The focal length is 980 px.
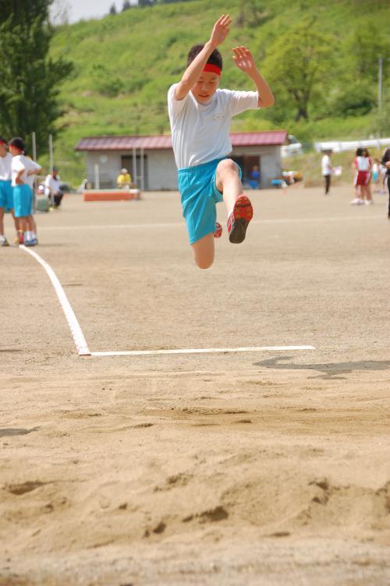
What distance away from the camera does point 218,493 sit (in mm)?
3760

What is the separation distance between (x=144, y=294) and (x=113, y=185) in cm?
5929

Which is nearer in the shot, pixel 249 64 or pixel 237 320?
pixel 249 64

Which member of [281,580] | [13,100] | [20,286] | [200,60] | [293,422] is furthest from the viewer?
[13,100]

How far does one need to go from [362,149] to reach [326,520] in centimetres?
2964

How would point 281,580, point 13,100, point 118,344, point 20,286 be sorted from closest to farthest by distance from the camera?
point 281,580 → point 118,344 → point 20,286 → point 13,100

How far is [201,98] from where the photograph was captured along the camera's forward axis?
7.26m

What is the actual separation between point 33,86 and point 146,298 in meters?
51.2

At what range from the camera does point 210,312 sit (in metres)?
9.57

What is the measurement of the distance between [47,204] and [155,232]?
15.6 m

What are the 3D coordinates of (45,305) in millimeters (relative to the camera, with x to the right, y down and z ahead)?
(-1552, 134, 10133)

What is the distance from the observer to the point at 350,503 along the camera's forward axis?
12.2 ft

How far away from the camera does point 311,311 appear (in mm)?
9477

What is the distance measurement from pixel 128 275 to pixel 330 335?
5137mm

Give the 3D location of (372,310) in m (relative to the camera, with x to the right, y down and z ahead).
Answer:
(1.72, 0.17, 9.44)

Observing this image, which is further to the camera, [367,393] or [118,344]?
[118,344]

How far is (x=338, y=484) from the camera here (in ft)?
12.7

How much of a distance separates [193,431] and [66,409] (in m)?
0.92

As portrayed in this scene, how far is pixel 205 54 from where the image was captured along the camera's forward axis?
6.68 metres

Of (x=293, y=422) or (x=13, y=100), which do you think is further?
(x=13, y=100)

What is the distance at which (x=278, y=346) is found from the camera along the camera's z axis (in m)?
7.73

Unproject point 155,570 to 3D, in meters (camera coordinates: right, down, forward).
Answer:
(-0.13, 0.91, 3.18)

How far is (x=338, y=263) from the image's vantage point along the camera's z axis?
13781mm
